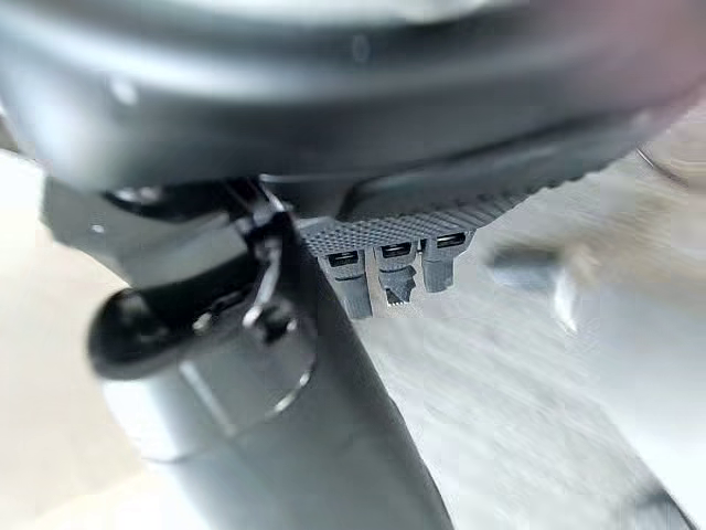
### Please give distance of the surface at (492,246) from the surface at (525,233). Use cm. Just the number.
5.5

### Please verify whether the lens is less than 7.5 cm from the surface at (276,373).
yes

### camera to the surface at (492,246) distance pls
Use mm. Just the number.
587

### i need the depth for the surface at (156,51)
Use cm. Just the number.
3.7

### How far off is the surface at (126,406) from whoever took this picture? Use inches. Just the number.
2.1

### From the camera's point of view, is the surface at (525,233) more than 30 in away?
no

